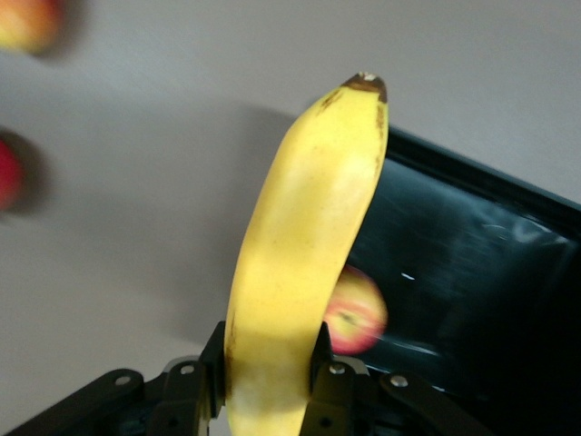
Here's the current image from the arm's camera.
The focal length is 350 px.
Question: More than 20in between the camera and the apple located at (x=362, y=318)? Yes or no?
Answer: No

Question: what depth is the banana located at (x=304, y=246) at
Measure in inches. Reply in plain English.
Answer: It's roughly 4.3in from the lens.

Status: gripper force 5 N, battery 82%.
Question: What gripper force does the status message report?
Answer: 5 N

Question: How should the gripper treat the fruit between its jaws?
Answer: Squeeze gently to avoid bruising

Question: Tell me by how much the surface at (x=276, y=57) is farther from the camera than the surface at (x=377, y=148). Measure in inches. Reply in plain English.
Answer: Roughly 7.9in farther from the camera.

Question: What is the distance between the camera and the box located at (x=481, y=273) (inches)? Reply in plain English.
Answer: 14.2in, roughly.

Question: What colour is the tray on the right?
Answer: The tray is black.

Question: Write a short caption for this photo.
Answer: Gripper holding fruit near a tray

